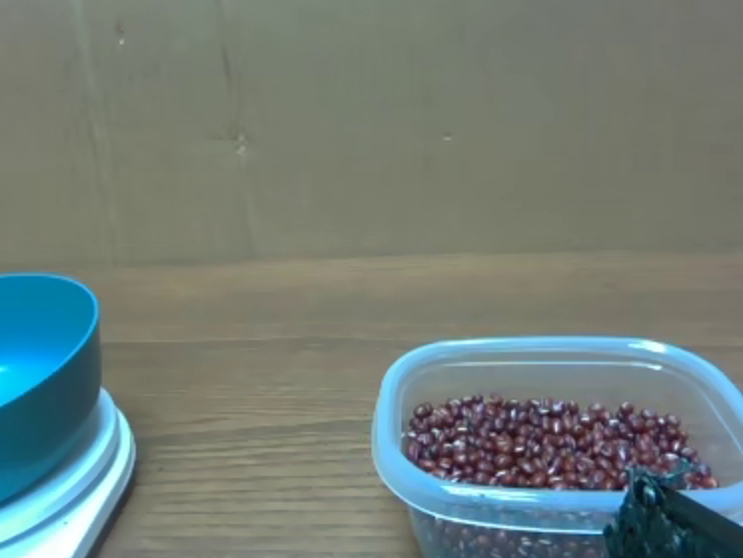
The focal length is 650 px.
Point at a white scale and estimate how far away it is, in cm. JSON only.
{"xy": [52, 523], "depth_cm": 31.9}
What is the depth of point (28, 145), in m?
0.646
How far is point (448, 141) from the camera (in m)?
0.580
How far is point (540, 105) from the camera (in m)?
0.554
